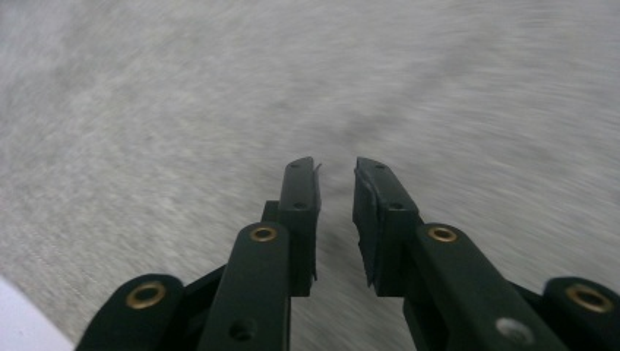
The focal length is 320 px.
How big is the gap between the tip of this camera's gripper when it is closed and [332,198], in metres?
0.014

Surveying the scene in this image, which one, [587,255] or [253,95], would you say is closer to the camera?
[587,255]

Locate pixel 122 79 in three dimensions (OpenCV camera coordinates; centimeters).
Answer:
(-9.7, -4.9, 16.3)

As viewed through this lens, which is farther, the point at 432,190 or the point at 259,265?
the point at 432,190

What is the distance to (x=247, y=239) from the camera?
0.227 feet

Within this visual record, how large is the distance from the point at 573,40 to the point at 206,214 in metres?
0.196

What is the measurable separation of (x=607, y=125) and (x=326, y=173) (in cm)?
12.3

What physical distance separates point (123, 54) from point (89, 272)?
0.116 meters

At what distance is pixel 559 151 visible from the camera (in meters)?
0.132

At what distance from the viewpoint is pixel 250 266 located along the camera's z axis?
0.201ft

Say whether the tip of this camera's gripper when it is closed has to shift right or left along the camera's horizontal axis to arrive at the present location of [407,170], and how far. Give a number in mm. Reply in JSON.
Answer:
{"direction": "right", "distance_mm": 32}

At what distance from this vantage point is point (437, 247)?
66mm

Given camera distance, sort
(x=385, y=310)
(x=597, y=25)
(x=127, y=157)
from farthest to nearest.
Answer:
(x=597, y=25) → (x=127, y=157) → (x=385, y=310)

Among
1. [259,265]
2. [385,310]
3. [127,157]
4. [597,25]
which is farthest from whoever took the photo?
[597,25]

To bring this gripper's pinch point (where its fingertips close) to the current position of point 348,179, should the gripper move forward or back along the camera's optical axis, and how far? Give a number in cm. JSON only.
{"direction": "forward", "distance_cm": 1.9}

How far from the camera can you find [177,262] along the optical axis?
0.394 ft

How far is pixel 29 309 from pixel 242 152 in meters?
0.096

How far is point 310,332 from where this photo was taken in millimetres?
107

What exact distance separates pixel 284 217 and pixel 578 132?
13.8 cm

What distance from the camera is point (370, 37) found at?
0.167m

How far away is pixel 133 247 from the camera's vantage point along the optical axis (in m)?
0.123

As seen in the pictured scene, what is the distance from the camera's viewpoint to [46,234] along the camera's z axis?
0.418 ft

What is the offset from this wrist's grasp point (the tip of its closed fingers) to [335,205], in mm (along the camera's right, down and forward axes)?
(1, 5, 12)

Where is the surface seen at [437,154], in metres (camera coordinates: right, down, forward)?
(0.054, -0.009, 0.134)

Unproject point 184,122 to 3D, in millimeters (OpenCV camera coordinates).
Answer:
(-58, -25, 149)

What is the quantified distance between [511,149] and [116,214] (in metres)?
0.167
